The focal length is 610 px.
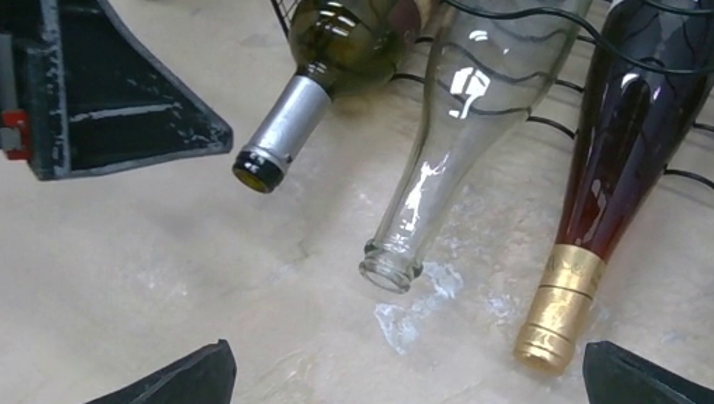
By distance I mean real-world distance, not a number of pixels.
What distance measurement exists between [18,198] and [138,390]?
1.268ft

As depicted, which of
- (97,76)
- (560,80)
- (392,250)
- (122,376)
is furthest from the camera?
(560,80)

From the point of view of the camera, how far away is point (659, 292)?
0.34 m

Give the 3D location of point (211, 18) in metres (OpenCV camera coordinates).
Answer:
(-0.113, -0.143, 0.489)

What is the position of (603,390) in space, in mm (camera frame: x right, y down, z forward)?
(53, 41, 127)

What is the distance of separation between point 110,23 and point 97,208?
0.696ft

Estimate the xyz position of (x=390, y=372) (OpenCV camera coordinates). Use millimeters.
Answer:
(20, 96, 344)

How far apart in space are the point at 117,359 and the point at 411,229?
0.20 metres

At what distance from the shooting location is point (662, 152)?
1.039 ft

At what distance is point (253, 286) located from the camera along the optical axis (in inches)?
15.02

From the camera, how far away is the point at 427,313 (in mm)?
355

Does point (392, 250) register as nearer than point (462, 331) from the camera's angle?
Yes

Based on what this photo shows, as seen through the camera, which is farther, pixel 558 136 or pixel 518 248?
pixel 558 136

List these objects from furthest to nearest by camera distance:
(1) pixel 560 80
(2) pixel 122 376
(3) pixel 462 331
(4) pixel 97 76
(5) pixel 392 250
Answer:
(1) pixel 560 80 > (2) pixel 122 376 > (3) pixel 462 331 > (5) pixel 392 250 > (4) pixel 97 76

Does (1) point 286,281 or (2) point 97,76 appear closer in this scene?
(2) point 97,76

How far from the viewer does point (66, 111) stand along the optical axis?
0.810ft

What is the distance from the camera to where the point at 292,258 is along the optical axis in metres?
0.39

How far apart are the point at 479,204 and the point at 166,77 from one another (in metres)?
0.20

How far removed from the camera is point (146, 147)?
0.887ft

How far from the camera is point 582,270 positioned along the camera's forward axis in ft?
0.99

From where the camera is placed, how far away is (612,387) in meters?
0.12

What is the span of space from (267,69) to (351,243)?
0.16m

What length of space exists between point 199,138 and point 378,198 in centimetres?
14.2
